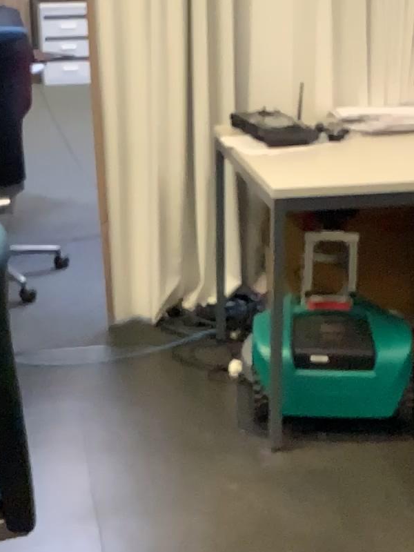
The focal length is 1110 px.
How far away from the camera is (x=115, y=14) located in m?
3.53

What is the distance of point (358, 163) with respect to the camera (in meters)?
3.03

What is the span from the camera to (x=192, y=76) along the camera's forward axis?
3.70 meters

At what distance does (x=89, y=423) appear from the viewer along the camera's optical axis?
3.19m

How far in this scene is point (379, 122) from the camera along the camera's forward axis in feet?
10.9

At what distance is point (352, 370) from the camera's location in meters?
3.02

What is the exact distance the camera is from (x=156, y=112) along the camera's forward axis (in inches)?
146

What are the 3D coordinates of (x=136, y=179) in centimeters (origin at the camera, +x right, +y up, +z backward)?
(-24, 32, -371)

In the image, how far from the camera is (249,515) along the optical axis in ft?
8.91

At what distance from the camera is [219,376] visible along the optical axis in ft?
11.5

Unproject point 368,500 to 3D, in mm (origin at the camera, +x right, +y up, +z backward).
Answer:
(399, -554, -2778)

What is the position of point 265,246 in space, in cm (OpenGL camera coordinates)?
(20, 10, -387)
